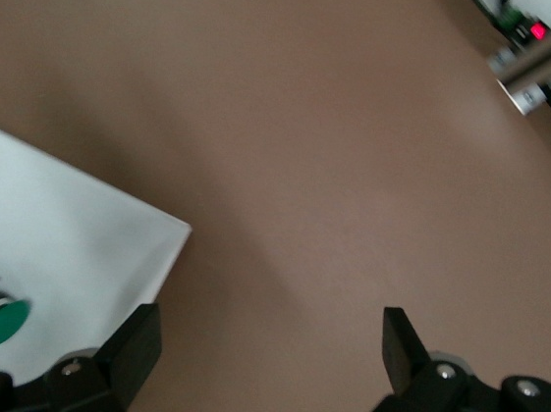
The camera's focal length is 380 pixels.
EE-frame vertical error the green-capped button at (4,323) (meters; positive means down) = +0.079
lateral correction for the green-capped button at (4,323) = left
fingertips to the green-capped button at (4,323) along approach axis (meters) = 0.146
